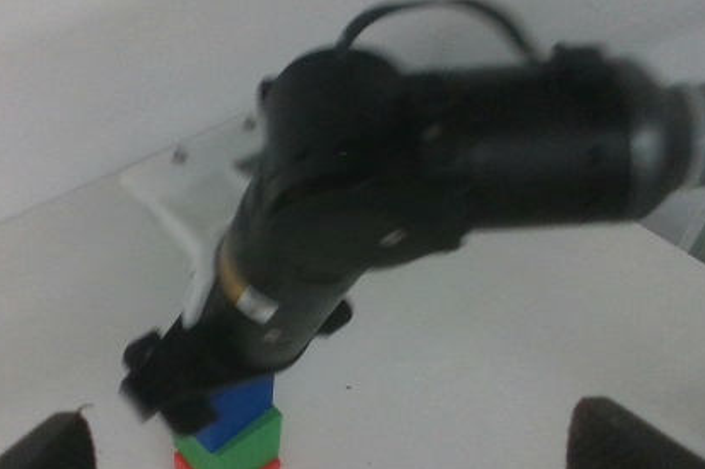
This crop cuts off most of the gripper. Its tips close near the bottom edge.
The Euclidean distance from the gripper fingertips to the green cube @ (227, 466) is 36 cm.
